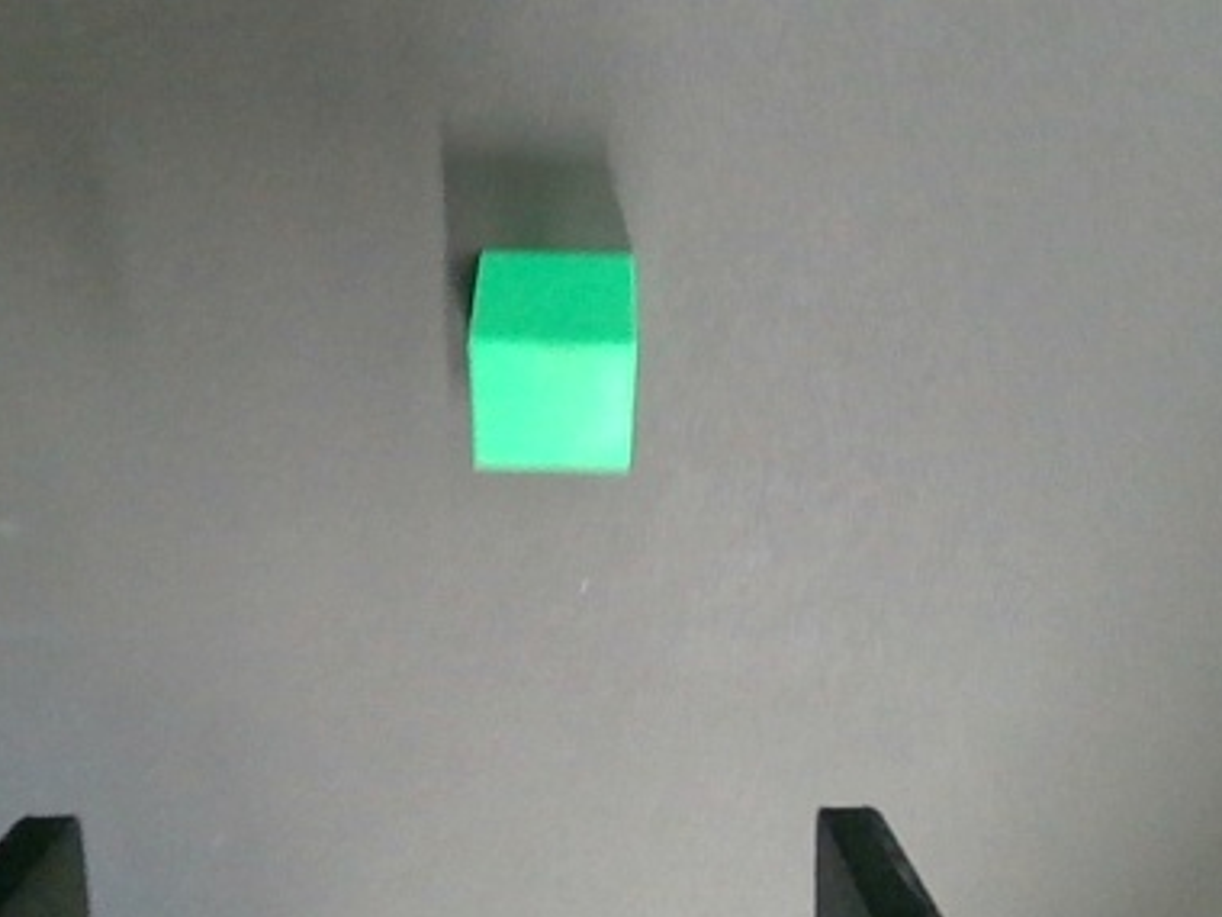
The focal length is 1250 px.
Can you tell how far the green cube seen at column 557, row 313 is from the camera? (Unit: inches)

about 10.3 inches

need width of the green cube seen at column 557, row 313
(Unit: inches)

about 1.3 inches

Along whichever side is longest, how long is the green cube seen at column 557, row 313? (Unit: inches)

about 1.9 inches

